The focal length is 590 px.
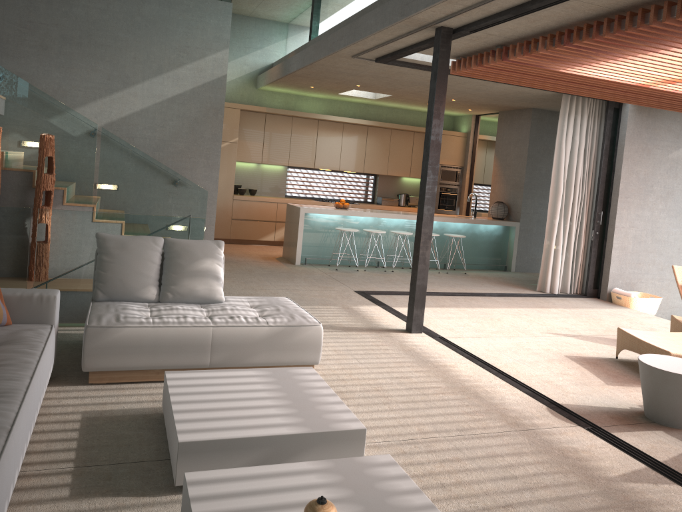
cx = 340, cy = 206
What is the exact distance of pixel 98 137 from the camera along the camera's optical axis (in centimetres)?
804

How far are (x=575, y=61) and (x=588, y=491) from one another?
4.06 metres

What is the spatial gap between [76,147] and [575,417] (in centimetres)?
578

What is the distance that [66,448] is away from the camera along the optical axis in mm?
2929

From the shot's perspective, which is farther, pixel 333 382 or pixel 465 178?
pixel 465 178

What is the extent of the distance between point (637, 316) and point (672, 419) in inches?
160

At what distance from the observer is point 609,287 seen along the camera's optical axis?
8.61 m

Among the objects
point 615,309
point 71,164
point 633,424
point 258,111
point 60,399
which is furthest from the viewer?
point 258,111

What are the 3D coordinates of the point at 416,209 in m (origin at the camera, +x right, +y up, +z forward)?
(1.56, -0.06, 12.11)

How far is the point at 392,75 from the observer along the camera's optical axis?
27.7 ft

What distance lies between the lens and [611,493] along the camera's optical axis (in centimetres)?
297

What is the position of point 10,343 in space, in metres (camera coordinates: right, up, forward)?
(-1.81, -0.75, 3.22)

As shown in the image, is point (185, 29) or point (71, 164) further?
point (185, 29)

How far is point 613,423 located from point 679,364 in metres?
0.66

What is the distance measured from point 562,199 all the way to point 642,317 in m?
1.97

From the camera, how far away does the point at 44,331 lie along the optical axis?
11.3 ft

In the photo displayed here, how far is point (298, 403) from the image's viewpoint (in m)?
3.13

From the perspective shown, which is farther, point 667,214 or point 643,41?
point 667,214

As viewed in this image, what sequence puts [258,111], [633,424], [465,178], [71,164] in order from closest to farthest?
[633,424]
[71,164]
[258,111]
[465,178]

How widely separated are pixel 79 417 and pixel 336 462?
163 centimetres

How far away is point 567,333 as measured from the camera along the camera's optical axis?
6416 millimetres

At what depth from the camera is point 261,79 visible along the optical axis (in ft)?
36.2

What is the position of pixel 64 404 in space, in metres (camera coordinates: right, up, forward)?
(-1.61, -1.15, 3.43)
